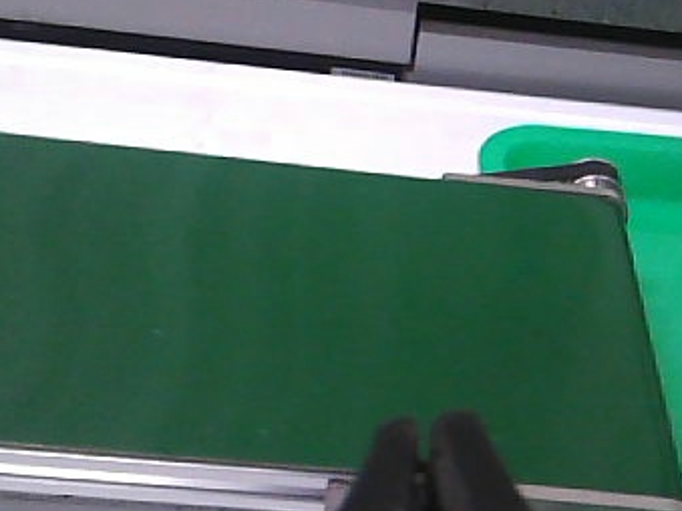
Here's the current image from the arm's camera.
- camera range to point <481, 31>: 57.5 cm
- camera range to point <174, 57>: 59.8 cm
- camera range to point <324, 266>: 36.5 cm
- camera range to point <505, 103>: 58.5 cm
- camera range to point <536, 282>: 36.5 cm
- camera range to point <47, 473>: 30.1 cm
